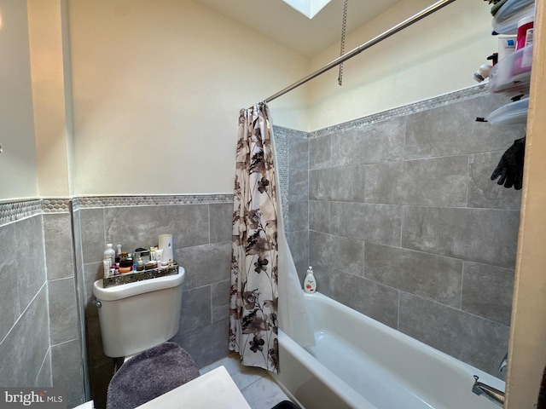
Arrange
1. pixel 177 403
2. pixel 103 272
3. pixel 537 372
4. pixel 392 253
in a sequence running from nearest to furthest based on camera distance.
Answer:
pixel 537 372, pixel 177 403, pixel 103 272, pixel 392 253

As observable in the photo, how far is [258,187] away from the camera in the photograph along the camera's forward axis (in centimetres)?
140

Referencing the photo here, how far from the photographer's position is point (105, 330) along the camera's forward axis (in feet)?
3.32

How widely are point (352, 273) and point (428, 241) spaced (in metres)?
0.57

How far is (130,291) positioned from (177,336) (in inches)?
22.0

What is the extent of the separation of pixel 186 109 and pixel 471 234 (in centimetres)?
173

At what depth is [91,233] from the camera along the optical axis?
108 cm

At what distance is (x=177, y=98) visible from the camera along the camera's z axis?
1.29 m

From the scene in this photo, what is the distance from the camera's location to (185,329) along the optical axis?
4.49 ft

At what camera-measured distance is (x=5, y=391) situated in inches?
19.6

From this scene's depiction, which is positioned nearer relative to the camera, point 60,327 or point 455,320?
point 60,327

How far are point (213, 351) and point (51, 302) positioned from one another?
1.00m

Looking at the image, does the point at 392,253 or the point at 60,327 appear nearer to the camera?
the point at 60,327

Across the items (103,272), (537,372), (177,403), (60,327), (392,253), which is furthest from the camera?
(392,253)

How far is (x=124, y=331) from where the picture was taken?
102 centimetres

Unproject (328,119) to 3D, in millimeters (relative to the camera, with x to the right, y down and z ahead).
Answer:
(462, -702, 1758)

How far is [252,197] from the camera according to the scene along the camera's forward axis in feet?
4.55

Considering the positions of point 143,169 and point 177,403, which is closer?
point 177,403

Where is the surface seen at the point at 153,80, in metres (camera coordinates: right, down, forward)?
(-0.68, -0.71, 1.21)

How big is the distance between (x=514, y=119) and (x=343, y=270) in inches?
51.0

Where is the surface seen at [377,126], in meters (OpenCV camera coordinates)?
(0.70, -0.53, 1.43)

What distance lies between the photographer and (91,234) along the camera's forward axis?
108 cm

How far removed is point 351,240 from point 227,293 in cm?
99
